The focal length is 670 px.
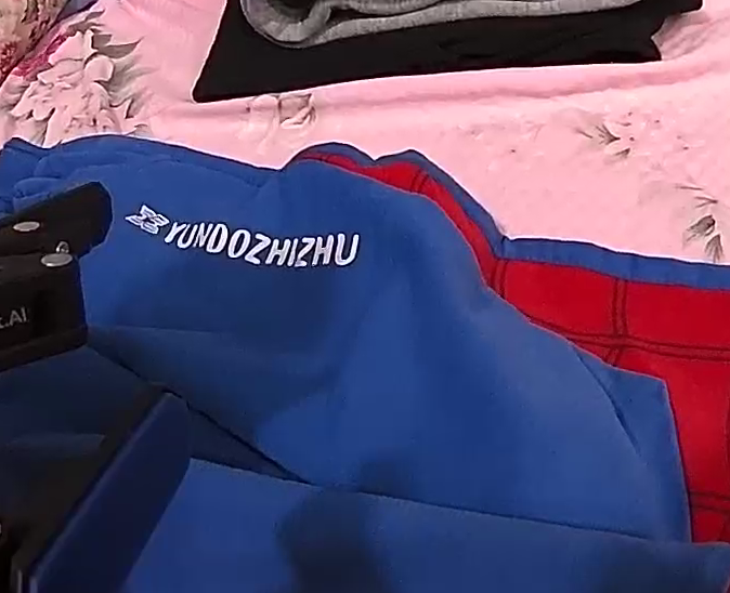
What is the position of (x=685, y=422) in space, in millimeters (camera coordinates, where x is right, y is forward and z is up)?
(98, 189, -42)

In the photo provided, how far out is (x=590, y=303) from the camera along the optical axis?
9.24 inches

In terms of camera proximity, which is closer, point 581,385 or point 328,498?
point 328,498

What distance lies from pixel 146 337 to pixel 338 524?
0.378 feet

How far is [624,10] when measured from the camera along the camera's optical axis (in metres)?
0.306

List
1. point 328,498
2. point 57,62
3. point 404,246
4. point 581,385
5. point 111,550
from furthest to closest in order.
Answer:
1. point 57,62
2. point 404,246
3. point 581,385
4. point 328,498
5. point 111,550

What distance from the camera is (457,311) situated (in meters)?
0.206

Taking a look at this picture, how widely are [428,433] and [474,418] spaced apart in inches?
0.55

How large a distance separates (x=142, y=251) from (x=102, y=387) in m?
0.101

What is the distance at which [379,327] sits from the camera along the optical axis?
21.6cm

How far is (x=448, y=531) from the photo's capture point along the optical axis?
145 millimetres

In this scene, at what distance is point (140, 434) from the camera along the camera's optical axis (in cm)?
9.8

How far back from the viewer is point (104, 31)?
19.76 inches

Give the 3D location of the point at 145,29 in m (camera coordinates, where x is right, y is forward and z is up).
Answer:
(-0.191, 0.507, 0.214)

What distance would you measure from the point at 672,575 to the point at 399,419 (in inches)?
3.62

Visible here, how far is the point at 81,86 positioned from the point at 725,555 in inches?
20.08

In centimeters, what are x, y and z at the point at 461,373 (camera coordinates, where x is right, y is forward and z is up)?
(2.8, 19.3, -2.3)

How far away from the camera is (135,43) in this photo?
49.1 centimetres

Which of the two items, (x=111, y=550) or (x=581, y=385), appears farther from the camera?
(x=581, y=385)

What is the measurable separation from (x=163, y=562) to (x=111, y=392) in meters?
0.072

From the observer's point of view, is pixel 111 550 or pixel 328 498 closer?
pixel 111 550

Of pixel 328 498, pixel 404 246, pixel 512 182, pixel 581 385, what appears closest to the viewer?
pixel 328 498

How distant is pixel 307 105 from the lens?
0.356 m
